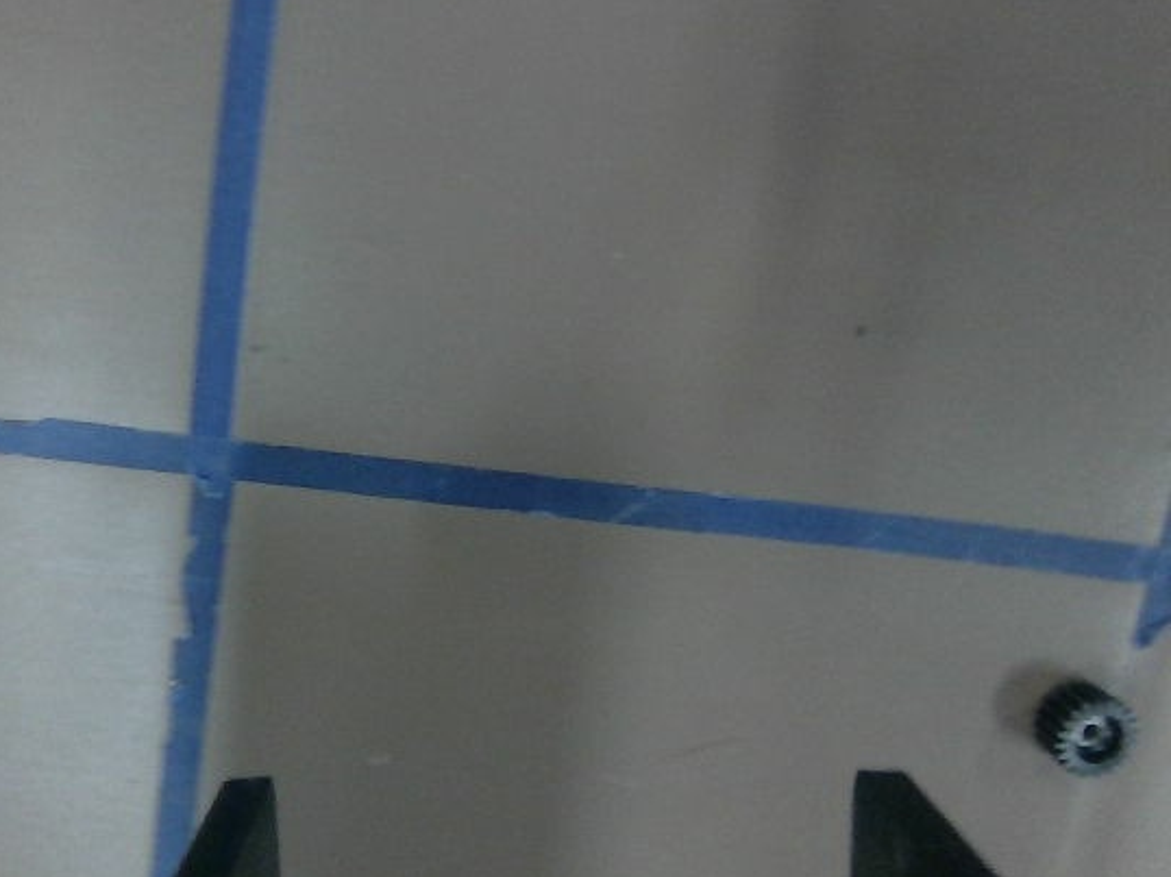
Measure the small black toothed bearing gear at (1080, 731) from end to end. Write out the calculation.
Actual span ~ 2.1 cm
Edges: (1054, 758), (1113, 699)
Span in pixels = sqrt((1113 - 1054)**2 + (758 - 699)**2) = 83 px
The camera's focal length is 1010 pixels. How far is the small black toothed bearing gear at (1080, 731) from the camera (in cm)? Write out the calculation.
Depth = focal length * actual span / span in pixels = 1010 * 2.1 / 83 = 25.6 cm
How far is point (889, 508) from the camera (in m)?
0.252
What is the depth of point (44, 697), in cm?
25.4
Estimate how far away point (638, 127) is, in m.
0.233
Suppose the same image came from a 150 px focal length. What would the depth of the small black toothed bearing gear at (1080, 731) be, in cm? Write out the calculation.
Depth = focal length * actual span / span in pixels = 150 * 2.1 / 83 = 3.8 cm
